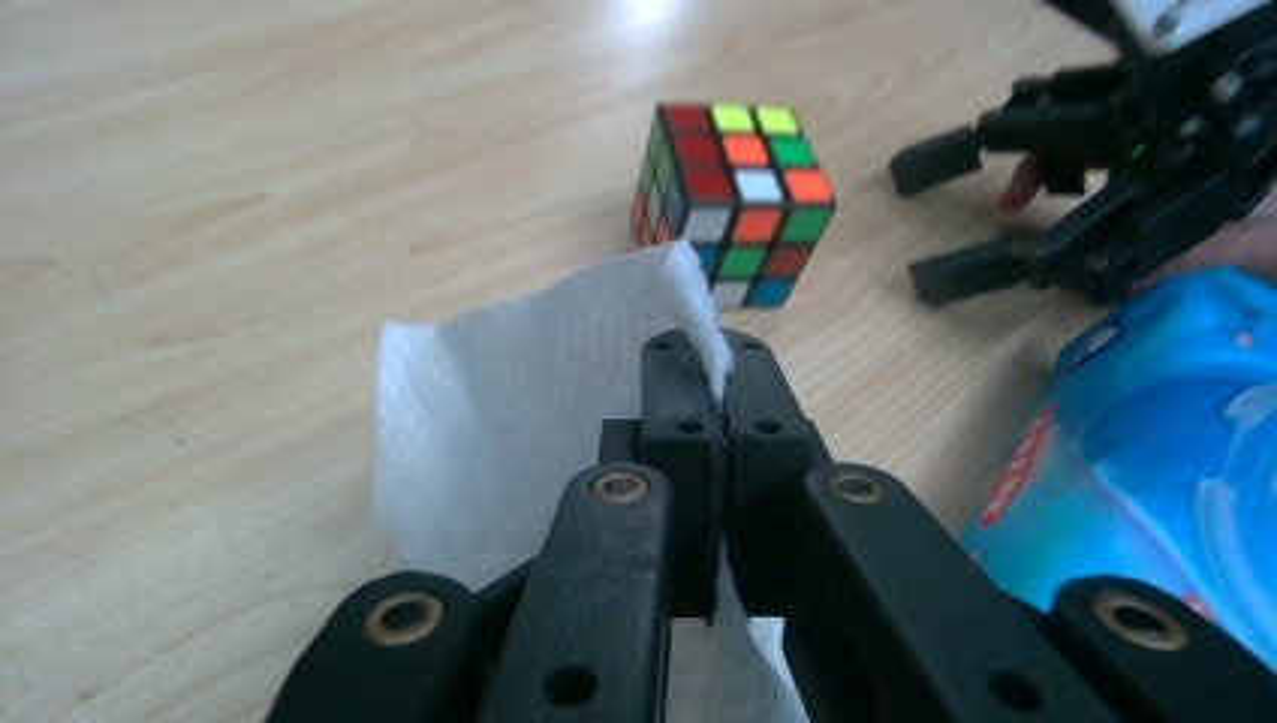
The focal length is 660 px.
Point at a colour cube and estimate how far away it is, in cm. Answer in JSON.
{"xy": [733, 185], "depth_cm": 22.3}
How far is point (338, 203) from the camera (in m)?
0.26
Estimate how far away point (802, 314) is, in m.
0.27
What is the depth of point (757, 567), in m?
0.08
